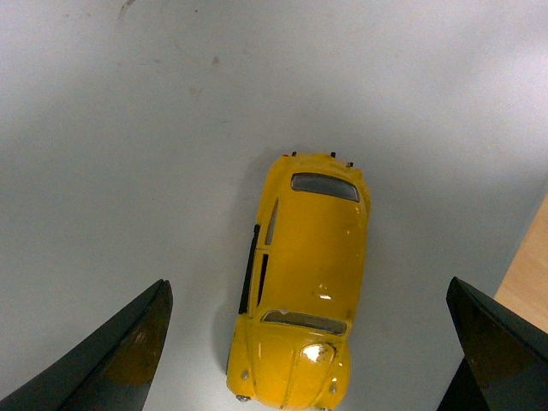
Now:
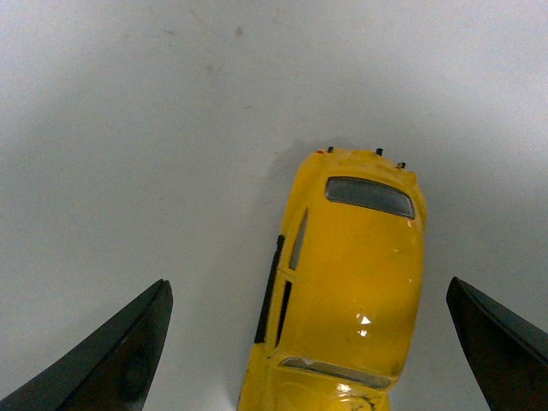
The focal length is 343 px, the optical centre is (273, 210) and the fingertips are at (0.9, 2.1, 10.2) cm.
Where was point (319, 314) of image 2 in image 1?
[290, 275]
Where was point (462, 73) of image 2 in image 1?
[394, 91]
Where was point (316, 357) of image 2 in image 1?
[289, 308]
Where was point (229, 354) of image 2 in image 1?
[218, 329]
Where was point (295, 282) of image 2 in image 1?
[271, 254]
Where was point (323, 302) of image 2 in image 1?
[293, 267]
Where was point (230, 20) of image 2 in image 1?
[208, 50]
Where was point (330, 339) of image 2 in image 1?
[300, 293]
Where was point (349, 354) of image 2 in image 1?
[314, 303]
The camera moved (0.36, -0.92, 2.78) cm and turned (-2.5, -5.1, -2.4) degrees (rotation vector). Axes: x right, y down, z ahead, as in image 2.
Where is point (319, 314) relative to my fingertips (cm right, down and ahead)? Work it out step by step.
In image 1: (290, 275)
Lens distortion: small
With the camera's turn undone = (290, 275) rotated by (2.5, 5.1, 2.4) degrees = (318, 261)
Disparity in y = 261 - 314 = -53 px
Pixels from centre = 261 - 210 = 51 px
Depth = (focal length * move down - pixels from centre * move ahead) / disparity = (343 * (-0.92) - 51 * 2.78) / (-53) = (-315.56 - 141.78) / (-53) = -457.34 / (-53) = 8.6 cm
Right of the camera = (x - centre x) * depth / focal length = (319 - 273) * 8.6 / 343 = 1.2 cm
Down from the camera = (y - centre y) * depth / focal length = (314 - 210) * 8.6 / 343 = 2.6 cm
From the fingertips = (right, down, depth) - fingertips = (1.2, 2.6, 8.6) - (0.9, 2.1, 10.2) = (0.3, 0.5, -1.6) cm
Would closing now pinch that exact spot? yes
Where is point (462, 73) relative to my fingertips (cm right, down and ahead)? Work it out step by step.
In image 1: (394, 91)
Lens distortion: small
With the camera's turn undone = (394, 91) rotated by (2.5, 5.1, 2.4) degrees = (437, 75)
Disparity in x = 437 - 462 = -25 px
Pixels from centre = 437 - 273 = 164 px
Depth = (focal length * move right - pixels from centre * move ahead) / disparity = (343 * 0.36 - 164 * 2.78) / (-25) = (123.48 - 455.92) / (-25) = -332.44 / (-25) = 13.3 cm
Right of the camera = (x - centre x) * depth / focal length = (462 - 273) * 13.3 / 343 = 7.3 cm
Down from the camera = (y - centre y) * depth / focal length = (73 - 210) * 13.3 / 343 = -5.3 cm
From the fingertips = (right, down, depth) - fingertips = (7.3, -5.3, 13.3) - (0.9, 2.1, 10.2) = (6.4, -7.4, 3.1) cm
Would closing now pinch that exact spot? no
